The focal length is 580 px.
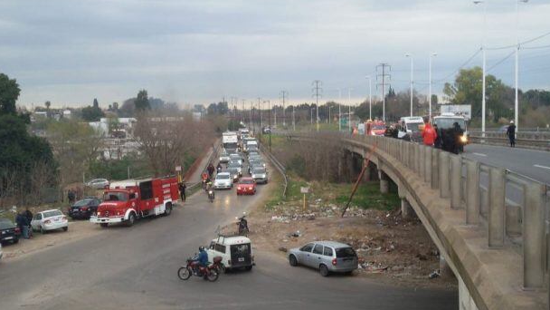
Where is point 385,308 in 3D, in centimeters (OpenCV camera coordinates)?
(358, 495, 1871)

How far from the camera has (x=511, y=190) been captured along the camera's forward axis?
11.0m

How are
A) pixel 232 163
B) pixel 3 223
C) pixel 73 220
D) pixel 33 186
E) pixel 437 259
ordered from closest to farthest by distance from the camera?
pixel 437 259
pixel 3 223
pixel 73 220
pixel 33 186
pixel 232 163

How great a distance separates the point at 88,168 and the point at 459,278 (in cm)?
7084

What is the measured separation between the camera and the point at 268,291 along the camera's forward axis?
21251 mm

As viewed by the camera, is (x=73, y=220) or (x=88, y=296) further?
(x=73, y=220)

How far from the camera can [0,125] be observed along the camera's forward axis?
5085cm

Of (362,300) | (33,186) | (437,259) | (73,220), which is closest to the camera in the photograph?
(362,300)

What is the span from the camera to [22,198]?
158ft

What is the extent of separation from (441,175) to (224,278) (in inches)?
502

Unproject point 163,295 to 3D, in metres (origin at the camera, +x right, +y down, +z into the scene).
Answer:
(-4.00, 5.04, 20.91)

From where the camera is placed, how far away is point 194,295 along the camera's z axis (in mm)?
20800

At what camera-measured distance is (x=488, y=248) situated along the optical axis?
7867mm

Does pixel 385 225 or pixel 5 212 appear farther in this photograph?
pixel 5 212

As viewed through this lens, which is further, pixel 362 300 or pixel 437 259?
pixel 437 259

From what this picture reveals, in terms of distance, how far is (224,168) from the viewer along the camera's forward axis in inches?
3076

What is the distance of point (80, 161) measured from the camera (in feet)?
237

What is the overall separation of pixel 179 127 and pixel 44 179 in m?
19.3

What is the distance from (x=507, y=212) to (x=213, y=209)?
3667cm

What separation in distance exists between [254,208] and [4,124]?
24342 mm

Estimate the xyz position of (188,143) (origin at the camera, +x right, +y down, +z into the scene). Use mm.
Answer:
(-10108, -1319, 68464)

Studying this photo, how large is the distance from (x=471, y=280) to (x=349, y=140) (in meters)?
48.5

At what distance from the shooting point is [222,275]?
24.4 meters
